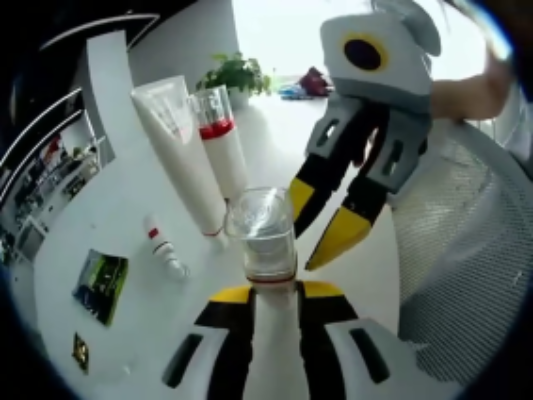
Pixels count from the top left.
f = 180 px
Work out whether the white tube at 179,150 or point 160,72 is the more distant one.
Point 160,72.
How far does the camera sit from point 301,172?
12.4 cm.
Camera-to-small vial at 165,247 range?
17.8 cm.
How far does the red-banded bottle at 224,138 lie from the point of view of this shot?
16.1 cm.
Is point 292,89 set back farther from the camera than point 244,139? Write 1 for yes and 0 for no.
1
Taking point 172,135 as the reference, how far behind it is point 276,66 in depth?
171.7 cm.
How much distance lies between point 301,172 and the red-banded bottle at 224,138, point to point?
8.7 cm.
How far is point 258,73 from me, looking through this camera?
76.0 cm.
